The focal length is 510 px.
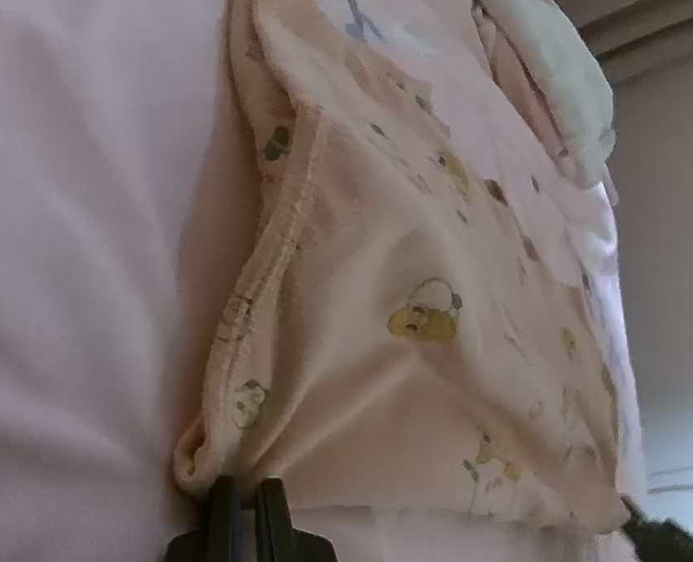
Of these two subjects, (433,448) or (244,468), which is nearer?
(244,468)

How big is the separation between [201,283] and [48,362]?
46 mm

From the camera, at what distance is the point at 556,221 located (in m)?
0.59

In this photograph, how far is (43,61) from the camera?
0.328ft

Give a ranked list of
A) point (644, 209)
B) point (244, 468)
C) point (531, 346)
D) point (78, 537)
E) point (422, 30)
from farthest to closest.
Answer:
point (644, 209)
point (422, 30)
point (531, 346)
point (244, 468)
point (78, 537)

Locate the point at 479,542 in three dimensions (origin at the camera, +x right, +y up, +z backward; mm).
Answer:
(61, -106, -189)

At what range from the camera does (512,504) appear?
19.5 cm

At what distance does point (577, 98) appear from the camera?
56.1 cm

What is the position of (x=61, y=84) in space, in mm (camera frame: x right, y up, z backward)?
(-65, 51, -103)

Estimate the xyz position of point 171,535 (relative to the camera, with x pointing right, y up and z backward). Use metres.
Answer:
(-0.035, -0.052, -0.090)

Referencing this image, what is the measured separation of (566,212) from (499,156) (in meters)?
0.28

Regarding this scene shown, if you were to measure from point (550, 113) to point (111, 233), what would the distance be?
60.0cm

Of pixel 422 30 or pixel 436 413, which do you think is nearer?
pixel 436 413

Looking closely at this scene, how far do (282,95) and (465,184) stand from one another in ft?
0.46

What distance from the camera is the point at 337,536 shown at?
12.8 centimetres

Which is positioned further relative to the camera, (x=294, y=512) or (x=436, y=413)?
(x=436, y=413)

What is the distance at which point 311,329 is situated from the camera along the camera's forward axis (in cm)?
12.6

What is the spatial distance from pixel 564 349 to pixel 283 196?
0.730 ft

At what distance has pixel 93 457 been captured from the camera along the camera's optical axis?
80 millimetres

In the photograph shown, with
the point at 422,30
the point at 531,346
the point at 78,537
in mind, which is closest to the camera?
the point at 78,537

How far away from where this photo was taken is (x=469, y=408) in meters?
0.18

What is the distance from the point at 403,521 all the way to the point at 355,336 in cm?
6.6

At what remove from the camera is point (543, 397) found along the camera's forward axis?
225 millimetres
